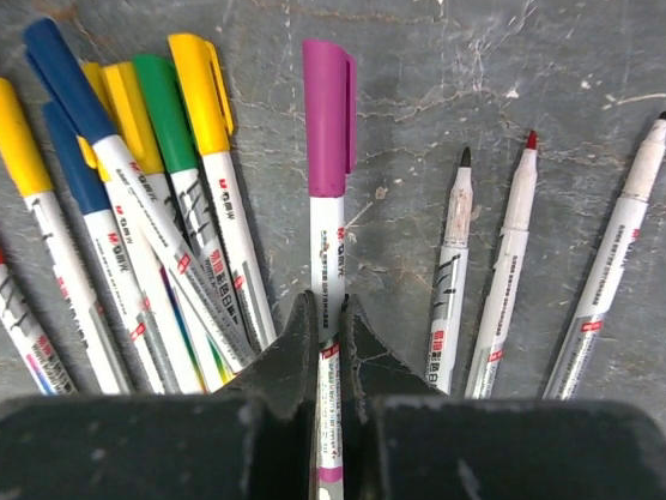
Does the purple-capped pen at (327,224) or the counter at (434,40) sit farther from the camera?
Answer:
The more distant is the counter.
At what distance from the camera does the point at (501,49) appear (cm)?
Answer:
Maybe 16.7 centimetres.
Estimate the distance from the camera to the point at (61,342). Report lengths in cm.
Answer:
Somewhere near 19.0 centimetres.
